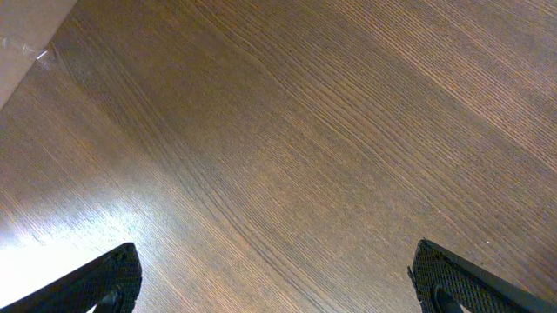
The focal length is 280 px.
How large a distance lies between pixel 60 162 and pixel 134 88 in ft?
0.49

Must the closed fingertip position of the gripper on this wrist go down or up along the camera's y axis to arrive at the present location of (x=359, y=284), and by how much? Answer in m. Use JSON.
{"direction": "down", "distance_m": 0.103}

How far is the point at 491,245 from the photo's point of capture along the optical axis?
0.28 metres

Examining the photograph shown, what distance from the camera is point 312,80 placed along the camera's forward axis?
32.0cm

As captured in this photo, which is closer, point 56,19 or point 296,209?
point 296,209

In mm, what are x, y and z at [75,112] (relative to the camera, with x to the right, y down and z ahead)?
(-279, -61, 381)

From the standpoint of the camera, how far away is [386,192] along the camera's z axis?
301 mm

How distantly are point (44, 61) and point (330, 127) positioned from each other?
408 millimetres

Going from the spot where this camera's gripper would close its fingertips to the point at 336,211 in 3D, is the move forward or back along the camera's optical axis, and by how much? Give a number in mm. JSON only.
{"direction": "forward", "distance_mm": 215}

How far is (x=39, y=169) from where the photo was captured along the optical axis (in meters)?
0.39

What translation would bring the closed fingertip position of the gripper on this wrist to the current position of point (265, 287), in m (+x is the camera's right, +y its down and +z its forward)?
(-0.016, 0.115, 0.227)

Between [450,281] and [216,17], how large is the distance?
36.1 centimetres

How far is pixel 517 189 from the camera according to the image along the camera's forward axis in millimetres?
277

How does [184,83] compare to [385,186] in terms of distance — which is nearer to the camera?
[385,186]

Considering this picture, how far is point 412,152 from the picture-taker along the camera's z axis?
29.7 centimetres

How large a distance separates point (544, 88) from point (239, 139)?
0.32 metres

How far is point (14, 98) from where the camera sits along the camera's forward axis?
0.40 metres

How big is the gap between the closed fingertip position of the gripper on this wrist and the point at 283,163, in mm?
230

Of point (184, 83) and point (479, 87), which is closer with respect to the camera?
point (479, 87)

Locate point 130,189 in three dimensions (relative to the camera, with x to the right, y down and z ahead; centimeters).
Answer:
(-19.2, 4.2, 36.0)

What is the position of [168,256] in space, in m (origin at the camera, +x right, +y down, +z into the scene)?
(-0.138, 0.122, 0.347)

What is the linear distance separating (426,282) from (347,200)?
0.22 m

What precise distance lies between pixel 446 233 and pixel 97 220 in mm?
418

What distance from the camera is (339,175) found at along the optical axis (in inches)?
12.23

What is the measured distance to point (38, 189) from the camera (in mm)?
388
